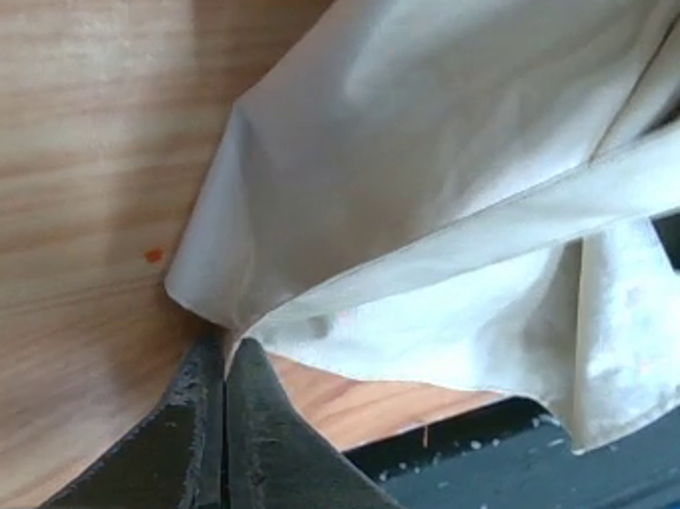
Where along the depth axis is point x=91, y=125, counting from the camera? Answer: Roughly 11.9 cm from the viewpoint.
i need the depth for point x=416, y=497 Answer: Around 20.9 cm.
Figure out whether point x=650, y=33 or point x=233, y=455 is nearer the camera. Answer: Closer: point x=233, y=455
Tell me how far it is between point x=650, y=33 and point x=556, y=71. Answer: approx 1.4 cm
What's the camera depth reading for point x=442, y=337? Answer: It's roughly 16.3 cm from the lens.
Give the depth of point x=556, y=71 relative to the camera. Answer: It's about 12.9 cm away.
